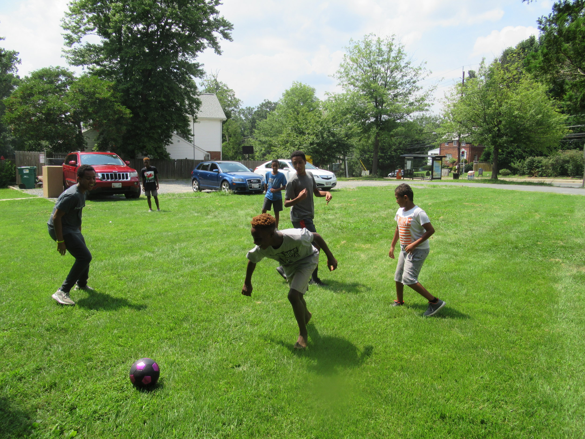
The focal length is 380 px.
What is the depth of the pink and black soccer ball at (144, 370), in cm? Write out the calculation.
Edge pixels: (129, 372), (159, 372)
Real span ≈ 24.5 cm
Span in pixels = 159 - 129 = 30 px
Depth = focal length · real span / span in pixels = 380 · 24.5 / 30 = 310.3 cm
